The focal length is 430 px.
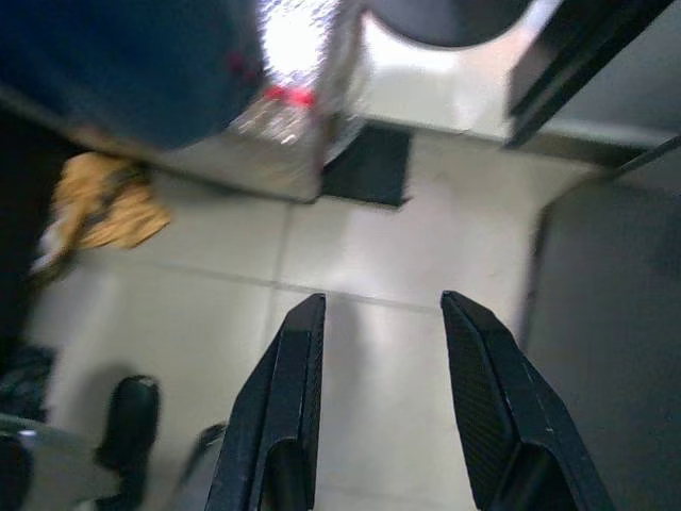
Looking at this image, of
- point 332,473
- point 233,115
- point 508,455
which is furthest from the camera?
point 332,473

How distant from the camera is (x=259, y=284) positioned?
711mm

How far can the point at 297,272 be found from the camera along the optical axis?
717 millimetres

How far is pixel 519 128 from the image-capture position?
26.55 inches

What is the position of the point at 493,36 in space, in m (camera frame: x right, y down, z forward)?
(0.248, -0.350, 0.710)

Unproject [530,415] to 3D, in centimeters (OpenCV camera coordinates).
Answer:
(3.0, 2.7, 7.0)

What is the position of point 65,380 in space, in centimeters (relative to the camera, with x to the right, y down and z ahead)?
(-43.3, 20.4, 67.7)

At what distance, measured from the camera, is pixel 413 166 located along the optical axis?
752 millimetres

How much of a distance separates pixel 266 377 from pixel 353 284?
63.5 cm

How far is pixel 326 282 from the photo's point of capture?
713 mm

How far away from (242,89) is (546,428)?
1.447 feet

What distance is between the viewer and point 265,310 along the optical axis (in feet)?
2.30

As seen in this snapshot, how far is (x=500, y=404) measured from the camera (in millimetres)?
73

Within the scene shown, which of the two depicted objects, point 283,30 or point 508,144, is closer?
point 283,30

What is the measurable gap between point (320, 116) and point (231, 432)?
0.50 meters

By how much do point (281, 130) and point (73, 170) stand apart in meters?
0.41

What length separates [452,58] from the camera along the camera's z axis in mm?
709

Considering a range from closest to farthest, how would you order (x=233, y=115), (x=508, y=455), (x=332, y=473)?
1. (x=508, y=455)
2. (x=233, y=115)
3. (x=332, y=473)

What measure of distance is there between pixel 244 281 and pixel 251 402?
65.4cm

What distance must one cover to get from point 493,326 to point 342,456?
643mm

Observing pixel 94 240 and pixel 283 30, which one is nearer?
pixel 283 30

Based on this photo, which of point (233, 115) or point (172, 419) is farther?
point (172, 419)

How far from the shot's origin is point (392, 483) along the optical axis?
2.138 feet
